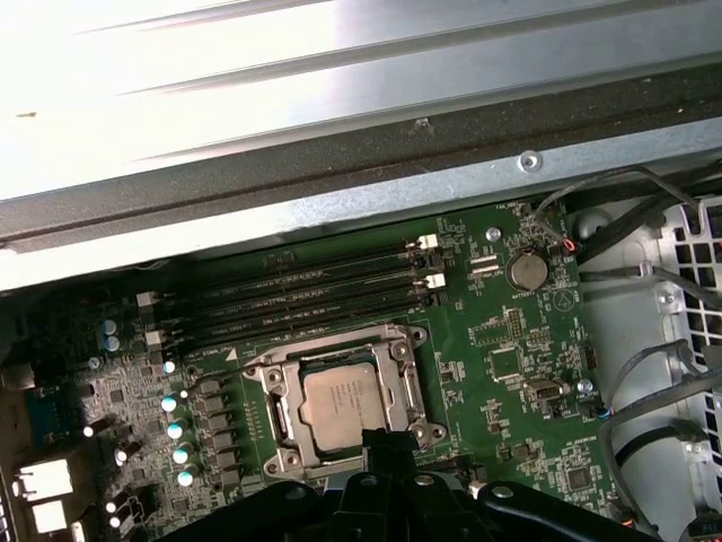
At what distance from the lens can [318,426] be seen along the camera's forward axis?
239 mm

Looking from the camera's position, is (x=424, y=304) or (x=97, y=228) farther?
(x=424, y=304)

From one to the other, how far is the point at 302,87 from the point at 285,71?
0.014 meters

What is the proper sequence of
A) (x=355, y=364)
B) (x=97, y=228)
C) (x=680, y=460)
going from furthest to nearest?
(x=680, y=460)
(x=355, y=364)
(x=97, y=228)

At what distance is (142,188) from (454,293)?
0.604 ft

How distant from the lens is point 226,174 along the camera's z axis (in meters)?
0.094

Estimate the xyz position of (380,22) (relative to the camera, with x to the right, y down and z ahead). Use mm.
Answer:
(12, -150, 261)

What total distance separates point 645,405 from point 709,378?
1.21 inches

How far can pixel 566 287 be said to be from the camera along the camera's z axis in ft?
0.821

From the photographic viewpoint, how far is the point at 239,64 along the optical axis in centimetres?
25.8

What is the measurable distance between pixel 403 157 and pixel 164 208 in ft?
0.172

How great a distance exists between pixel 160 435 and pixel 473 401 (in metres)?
0.174

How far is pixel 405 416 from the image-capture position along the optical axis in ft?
0.791

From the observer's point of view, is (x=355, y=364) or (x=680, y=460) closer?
(x=355, y=364)

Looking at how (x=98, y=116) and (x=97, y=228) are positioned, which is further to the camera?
(x=98, y=116)

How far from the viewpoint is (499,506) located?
0.343ft

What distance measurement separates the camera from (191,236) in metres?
0.097

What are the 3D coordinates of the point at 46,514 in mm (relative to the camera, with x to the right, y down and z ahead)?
(-153, 115, 215)

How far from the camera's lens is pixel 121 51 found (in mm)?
254

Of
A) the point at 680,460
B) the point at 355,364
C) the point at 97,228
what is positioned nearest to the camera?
the point at 97,228

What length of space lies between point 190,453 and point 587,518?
207 millimetres

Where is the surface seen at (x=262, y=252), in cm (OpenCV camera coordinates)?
(-5.4, -1.3, 24.3)

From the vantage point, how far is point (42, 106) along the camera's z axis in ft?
0.833
